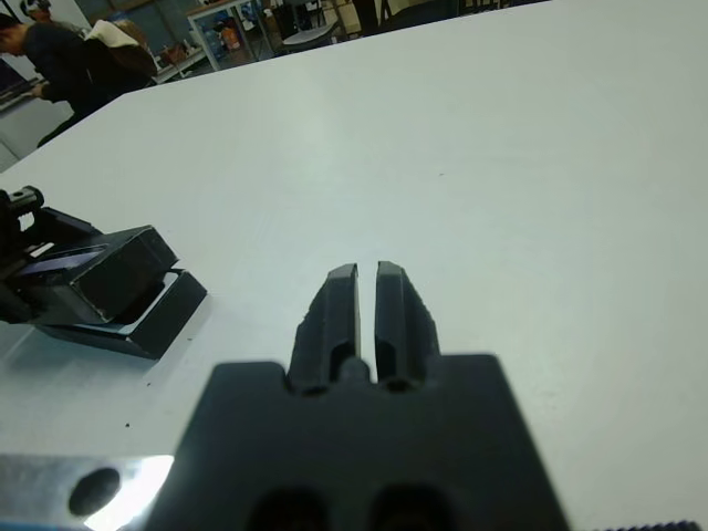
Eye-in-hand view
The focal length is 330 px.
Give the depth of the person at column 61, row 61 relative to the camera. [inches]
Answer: around 65.3in
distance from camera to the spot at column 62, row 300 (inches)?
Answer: around 6.4in
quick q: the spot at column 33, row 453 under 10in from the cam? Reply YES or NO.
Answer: YES
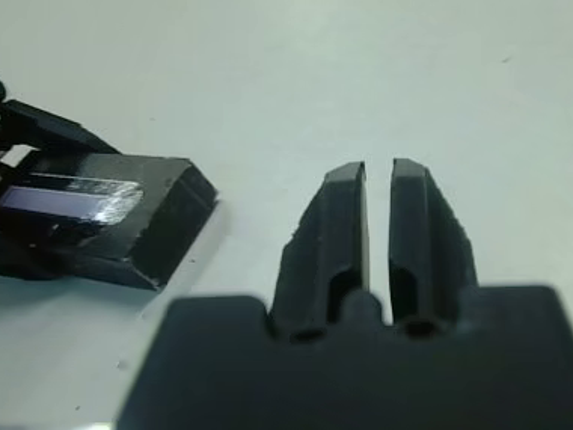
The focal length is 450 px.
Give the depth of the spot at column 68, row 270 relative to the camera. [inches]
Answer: around 9.0in
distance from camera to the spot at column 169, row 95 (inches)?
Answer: around 12.4in
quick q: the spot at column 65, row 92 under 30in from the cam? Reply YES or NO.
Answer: YES
